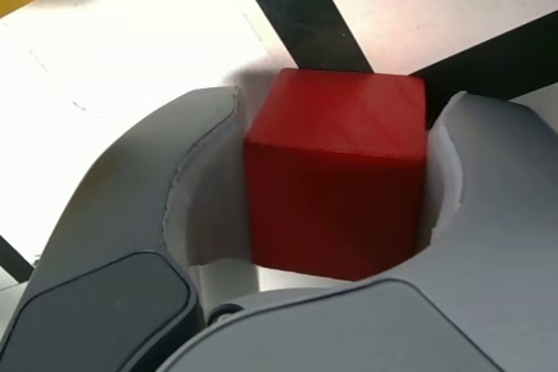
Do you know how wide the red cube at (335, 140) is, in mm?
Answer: 39
